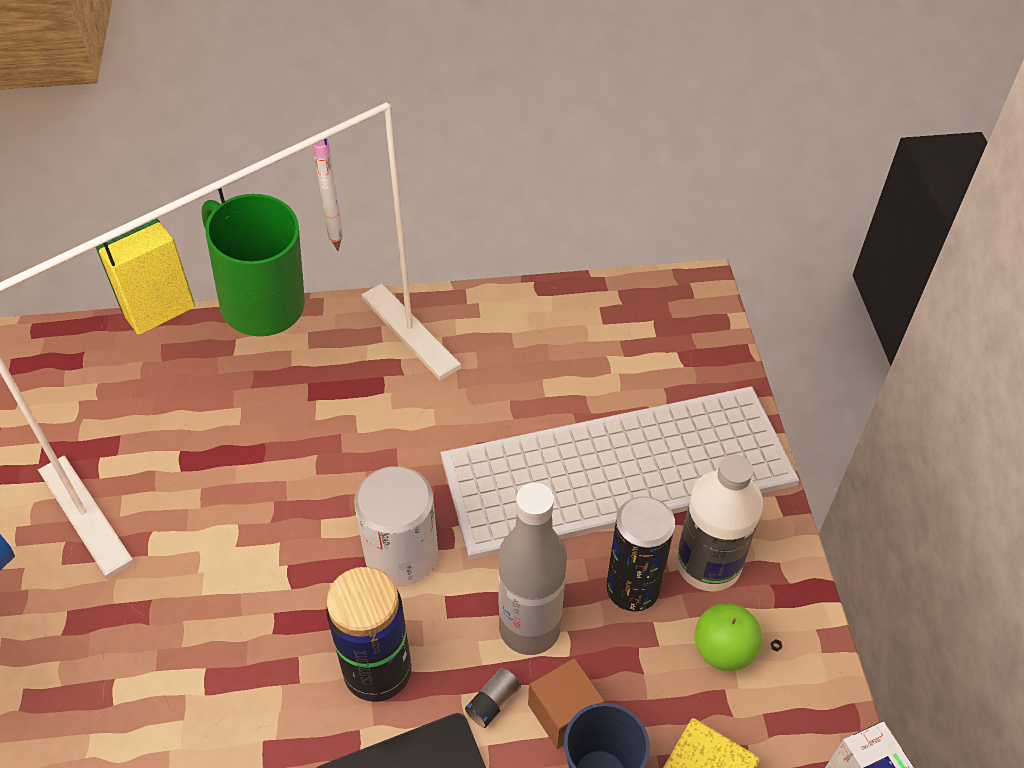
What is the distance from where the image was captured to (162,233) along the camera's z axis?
99.0 cm

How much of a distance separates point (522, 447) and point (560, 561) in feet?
0.82

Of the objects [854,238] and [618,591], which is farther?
[854,238]

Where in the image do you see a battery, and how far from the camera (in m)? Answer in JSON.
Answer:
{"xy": [493, 697], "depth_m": 1.012}

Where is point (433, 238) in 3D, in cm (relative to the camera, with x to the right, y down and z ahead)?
(-18.9, -35.0, 268.1)

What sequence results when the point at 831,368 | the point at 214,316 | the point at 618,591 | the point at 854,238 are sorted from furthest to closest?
the point at 854,238
the point at 831,368
the point at 214,316
the point at 618,591

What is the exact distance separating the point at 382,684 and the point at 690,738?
0.28 metres

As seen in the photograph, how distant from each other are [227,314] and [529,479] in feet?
1.15

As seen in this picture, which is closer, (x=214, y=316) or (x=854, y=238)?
(x=214, y=316)

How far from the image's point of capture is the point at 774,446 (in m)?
1.20

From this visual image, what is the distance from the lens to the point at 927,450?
5.042 feet

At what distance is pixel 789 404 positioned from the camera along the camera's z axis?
93.58 inches

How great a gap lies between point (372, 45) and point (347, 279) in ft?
2.98

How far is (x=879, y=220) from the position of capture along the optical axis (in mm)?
2429

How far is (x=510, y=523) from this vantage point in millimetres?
1135

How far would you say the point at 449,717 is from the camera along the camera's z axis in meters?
1.02

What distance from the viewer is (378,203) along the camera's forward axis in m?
2.75

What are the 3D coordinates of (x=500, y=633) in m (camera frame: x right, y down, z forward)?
(-0.011, 0.240, 1.075)

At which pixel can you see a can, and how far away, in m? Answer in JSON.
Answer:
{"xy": [639, 553], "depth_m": 1.001}
